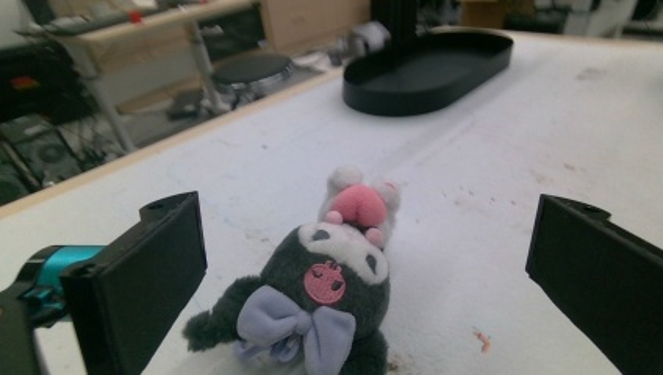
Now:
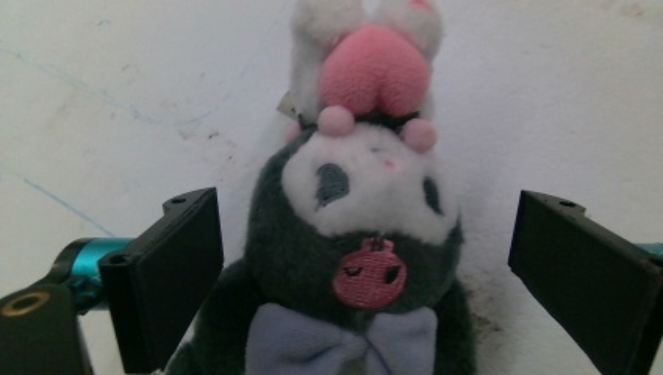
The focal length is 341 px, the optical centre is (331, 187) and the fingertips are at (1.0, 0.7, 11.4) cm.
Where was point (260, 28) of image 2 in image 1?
[314, 197]
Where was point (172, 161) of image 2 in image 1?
[233, 247]
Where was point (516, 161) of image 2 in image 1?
[446, 294]
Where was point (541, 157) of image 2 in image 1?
[463, 296]
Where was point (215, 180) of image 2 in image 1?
[254, 262]
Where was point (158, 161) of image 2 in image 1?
[225, 245]
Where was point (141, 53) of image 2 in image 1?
[244, 194]
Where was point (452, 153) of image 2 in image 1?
[406, 281]
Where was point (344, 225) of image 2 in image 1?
[320, 249]
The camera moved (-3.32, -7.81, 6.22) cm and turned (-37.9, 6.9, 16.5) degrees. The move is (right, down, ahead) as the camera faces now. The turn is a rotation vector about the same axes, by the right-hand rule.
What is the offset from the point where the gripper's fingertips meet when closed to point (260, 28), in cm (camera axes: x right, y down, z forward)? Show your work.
Same point in image 1: (314, 197)
Lens distortion: small
Corrected for the turn = (314, 197) rotated by (37.9, -6.9, -16.5) degrees = (228, -47)
Parallax in y = -47 - 28 = -75 px
Pixels from centre = -47 - 187 = -234 px
Depth = (focal length * move down - pixels from centre * move ahead) / parallax = (341 * (-7.81) - (-234) * 6.22) / (-75) = (-2663.21 - (-1455.48)) / (-75) = -1207.73 / (-75) = 16.1 cm
Right of the camera = (x - centre x) * depth / focal length = (260 - 331) * 16.1 / 341 = -3.4 cm
Down from the camera = (y - centre y) * depth / focal length = (28 - 187) * 16.1 / 341 = -7.5 cm
Offset = (right, down, depth) - fingertips = (-3.4, -7.5, 16.1) - (1.0, 0.7, 11.4) = (-4.4, -8.2, 4.7) cm
Between the fingers? no
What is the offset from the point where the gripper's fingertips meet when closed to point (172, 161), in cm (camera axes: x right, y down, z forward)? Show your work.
Same point in image 1: (233, 247)
Lens distortion: small
Corrected for the turn = (233, 247) rotated by (37.9, -6.9, -16.5) degrees = (164, 45)
Parallax in y = 45 - 161 = -116 px
Pixels from centre = 45 - 187 = -142 px
Depth = (focal length * move down - pixels from centre * move ahead) / parallax = (341 * (-7.81) - (-142) * 6.22) / (-116) = (-2663.21 - (-883.24)) / (-116) = -1779.97 / (-116) = 15.3 cm
Right of the camera = (x - centre x) * depth / focal length = (172 - 331) * 15.3 / 341 = -7.1 cm
Down from the camera = (y - centre y) * depth / focal length = (161 - 187) * 15.3 / 341 = -1.2 cm
Offset = (right, down, depth) - fingertips = (-7.1, -1.2, 15.3) - (1.0, 0.7, 11.4) = (-8.1, -1.9, 3.9) cm
Between the fingers? no
